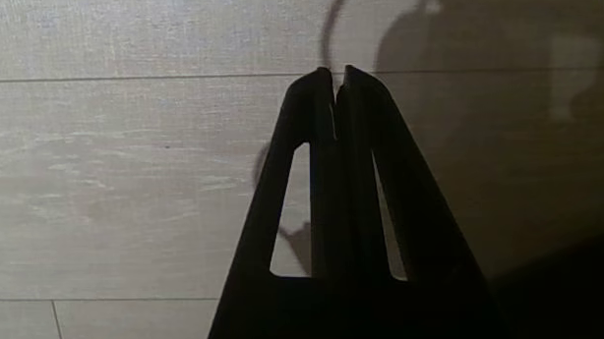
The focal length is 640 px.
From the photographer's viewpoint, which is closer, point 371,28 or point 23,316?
point 371,28

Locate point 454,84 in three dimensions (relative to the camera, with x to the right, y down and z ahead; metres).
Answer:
(0.106, -0.061, 0.447)

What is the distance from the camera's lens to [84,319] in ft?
1.808

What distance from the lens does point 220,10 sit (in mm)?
420

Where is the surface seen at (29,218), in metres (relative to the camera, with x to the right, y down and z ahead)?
(-0.213, 0.038, 0.501)

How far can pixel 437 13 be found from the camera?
1.388 feet

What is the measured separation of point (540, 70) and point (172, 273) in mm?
320

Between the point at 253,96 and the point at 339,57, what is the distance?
0.218ft

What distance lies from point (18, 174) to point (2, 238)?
63 millimetres

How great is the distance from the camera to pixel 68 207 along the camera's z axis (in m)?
0.496

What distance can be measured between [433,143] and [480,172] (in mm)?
44

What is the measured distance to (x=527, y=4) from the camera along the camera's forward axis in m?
0.421

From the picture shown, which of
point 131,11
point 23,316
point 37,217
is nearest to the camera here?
point 131,11

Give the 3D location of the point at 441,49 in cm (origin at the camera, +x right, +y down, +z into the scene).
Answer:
(9.5, -8.3, 43.5)

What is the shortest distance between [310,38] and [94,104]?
16.1 centimetres

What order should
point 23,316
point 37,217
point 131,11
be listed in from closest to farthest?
point 131,11 → point 37,217 → point 23,316

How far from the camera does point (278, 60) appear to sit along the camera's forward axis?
1.435ft

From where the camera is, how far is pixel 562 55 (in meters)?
0.438

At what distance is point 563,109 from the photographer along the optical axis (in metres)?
0.458

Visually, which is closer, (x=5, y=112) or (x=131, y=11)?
(x=131, y=11)

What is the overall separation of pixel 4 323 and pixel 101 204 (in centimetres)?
15.8

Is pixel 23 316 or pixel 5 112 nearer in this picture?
pixel 5 112

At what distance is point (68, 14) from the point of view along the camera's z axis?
0.420m
